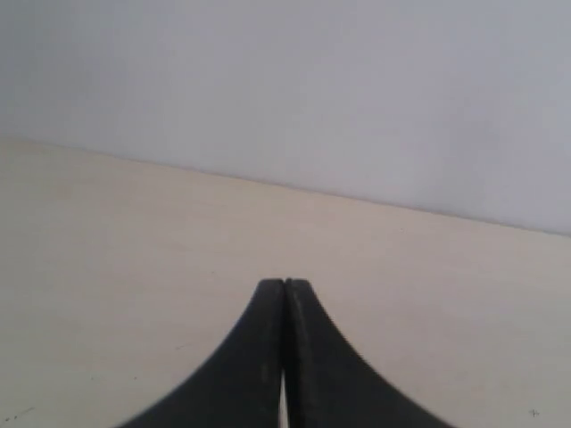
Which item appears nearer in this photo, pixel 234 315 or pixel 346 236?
pixel 234 315

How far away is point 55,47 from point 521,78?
0.66m

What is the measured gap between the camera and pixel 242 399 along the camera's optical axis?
0.07 metres

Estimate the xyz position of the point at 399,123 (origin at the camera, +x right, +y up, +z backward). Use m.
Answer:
(0.179, 0.109, -0.680)

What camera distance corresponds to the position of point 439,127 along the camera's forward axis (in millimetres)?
682

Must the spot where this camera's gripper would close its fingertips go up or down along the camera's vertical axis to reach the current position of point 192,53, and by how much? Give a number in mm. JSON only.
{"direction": "up", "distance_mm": 232}

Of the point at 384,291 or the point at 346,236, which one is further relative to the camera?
the point at 346,236

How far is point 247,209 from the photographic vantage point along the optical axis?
1.980 feet

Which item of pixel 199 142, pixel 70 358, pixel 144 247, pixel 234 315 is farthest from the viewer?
pixel 199 142

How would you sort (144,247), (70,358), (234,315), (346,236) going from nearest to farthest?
(70,358) < (234,315) < (144,247) < (346,236)

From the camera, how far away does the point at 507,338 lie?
0.47 m

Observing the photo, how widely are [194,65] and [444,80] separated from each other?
364 millimetres

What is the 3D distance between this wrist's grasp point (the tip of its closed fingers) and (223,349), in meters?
0.04

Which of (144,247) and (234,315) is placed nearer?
(234,315)

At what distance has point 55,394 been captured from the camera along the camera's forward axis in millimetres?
309

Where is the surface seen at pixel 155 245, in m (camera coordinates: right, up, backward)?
(-0.141, -0.057, -0.487)

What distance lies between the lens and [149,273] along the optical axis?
443 mm

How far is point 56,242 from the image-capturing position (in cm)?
45.7

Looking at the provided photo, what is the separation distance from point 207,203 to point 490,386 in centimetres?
38.4

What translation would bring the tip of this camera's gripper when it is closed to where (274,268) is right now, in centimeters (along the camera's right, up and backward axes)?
(-1.2, -5.2, -37.4)

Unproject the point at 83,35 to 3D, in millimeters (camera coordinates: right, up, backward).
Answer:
(-274, 218, -608)

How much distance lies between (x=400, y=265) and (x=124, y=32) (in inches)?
19.05

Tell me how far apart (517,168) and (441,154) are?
126mm

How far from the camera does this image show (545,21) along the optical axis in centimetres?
60.2

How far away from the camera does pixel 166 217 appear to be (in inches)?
21.40

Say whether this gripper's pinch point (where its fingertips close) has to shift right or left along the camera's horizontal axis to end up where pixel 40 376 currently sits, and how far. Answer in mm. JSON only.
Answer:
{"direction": "left", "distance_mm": 176}

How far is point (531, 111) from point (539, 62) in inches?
2.82
